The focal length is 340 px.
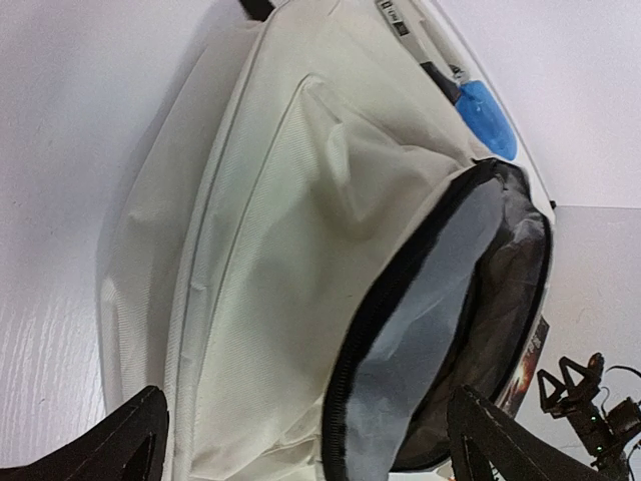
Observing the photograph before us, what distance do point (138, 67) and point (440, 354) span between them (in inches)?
10.49

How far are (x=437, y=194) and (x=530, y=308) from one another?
0.254 metres

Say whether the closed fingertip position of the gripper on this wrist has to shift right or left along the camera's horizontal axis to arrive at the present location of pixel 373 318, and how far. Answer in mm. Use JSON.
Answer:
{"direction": "right", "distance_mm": 24}

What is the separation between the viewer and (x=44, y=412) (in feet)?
0.463

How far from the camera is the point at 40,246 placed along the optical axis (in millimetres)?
145

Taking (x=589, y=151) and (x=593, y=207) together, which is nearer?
(x=589, y=151)

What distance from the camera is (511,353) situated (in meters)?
0.303

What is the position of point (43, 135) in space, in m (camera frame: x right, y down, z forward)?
(-0.147, -0.054, 0.141)

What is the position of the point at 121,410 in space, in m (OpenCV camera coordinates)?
(-0.050, 0.046, 0.072)

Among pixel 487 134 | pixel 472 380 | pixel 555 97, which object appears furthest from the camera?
pixel 555 97

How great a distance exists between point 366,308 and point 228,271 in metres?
0.068

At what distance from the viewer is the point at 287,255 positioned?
0.174 meters

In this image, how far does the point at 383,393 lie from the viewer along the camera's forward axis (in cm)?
16.0

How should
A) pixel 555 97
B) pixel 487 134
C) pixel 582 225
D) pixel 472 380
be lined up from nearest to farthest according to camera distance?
pixel 472 380 < pixel 487 134 < pixel 555 97 < pixel 582 225

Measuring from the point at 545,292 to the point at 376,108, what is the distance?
10.60 inches

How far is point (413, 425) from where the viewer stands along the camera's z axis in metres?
0.322

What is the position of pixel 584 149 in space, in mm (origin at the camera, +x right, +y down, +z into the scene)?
(586, -182, 555)

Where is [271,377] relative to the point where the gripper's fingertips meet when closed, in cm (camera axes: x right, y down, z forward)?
(-2.1, 2.4, 7.6)

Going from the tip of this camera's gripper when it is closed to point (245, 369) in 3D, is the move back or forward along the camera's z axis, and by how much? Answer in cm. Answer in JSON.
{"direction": "forward", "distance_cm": 7.2}

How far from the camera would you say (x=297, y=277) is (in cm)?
17.6

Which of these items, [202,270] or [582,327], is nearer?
[202,270]

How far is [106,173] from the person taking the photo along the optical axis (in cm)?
16.6

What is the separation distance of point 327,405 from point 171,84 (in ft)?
0.638

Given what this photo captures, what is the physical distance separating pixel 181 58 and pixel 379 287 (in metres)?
0.179

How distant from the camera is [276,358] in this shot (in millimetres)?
172

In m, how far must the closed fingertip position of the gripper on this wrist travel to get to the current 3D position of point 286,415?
0.091

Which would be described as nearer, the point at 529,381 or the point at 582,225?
the point at 529,381
